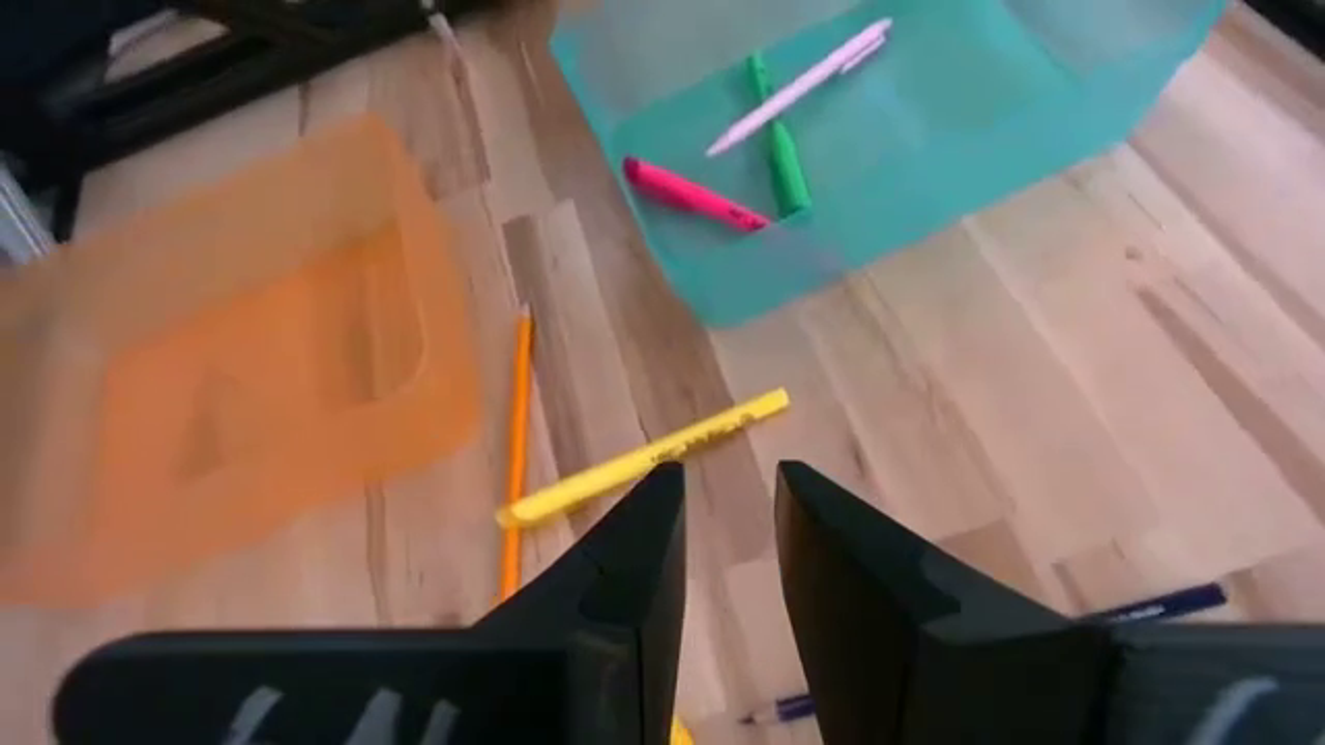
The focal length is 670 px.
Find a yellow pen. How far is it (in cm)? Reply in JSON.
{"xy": [617, 466], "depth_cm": 29.7}
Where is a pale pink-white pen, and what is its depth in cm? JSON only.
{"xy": [862, 44], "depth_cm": 38.9}
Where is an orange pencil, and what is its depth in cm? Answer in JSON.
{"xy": [526, 319], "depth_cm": 35.3}
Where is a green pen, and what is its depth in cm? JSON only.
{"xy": [789, 176], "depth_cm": 34.9}
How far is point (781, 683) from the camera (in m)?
0.25
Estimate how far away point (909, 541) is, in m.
0.08
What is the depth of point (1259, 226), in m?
0.29
